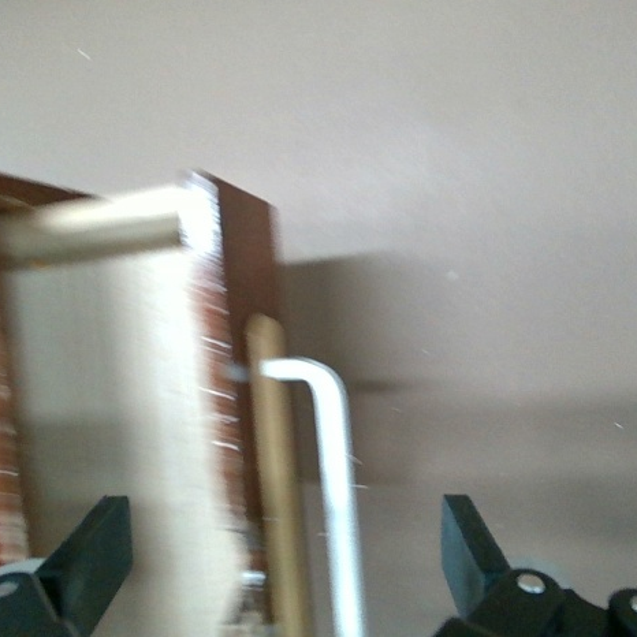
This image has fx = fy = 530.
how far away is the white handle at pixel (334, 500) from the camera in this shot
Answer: approximately 241 millimeters
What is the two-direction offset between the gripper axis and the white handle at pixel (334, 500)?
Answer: 18 millimeters right / 29 millimeters down
